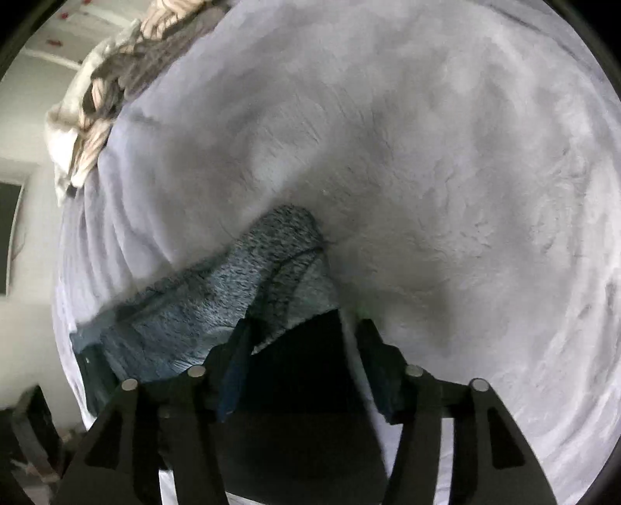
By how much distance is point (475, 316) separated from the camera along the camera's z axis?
9.4cm

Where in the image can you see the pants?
(295, 369)

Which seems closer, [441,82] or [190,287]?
[441,82]

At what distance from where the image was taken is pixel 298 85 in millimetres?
138

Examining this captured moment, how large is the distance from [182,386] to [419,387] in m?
0.081

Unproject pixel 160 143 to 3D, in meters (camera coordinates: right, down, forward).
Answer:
(-0.159, -0.133, 0.203)

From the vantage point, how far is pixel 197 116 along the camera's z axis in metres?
0.180

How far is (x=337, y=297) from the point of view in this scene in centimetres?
12.2

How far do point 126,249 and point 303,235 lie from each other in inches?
8.63

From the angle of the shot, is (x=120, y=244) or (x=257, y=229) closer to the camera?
(x=257, y=229)

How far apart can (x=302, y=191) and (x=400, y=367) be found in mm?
104

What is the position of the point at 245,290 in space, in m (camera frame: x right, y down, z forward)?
(-0.036, 0.016, 0.142)

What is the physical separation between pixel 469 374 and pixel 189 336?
183 mm

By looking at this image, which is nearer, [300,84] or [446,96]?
[446,96]

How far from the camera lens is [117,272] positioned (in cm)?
22.8

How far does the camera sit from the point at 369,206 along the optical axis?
0.387 feet

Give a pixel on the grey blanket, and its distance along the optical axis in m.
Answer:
(427, 155), 0.105 m

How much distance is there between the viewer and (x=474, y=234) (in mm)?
96

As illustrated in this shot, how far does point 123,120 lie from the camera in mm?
318
